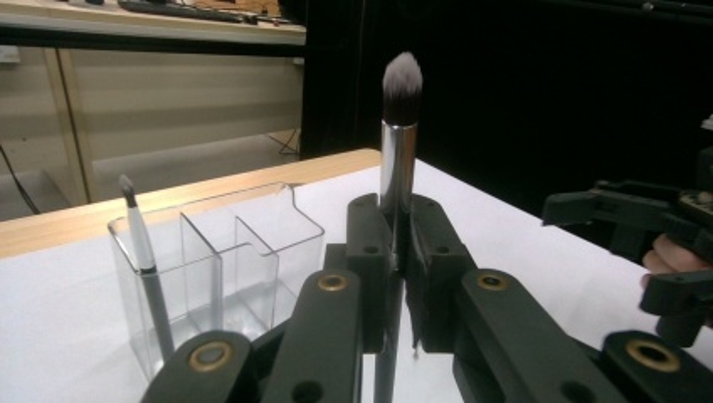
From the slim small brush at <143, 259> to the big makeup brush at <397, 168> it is 0.16 m.
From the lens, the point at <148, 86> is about 1.33 m away.
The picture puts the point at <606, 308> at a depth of 0.39 m.
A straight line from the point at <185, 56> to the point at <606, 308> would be 1.50 m long.
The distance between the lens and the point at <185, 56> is 1.37 m.
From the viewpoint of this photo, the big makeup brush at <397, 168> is 0.08 m away.
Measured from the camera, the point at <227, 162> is 1.94 m away.
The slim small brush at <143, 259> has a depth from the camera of 0.18 m.
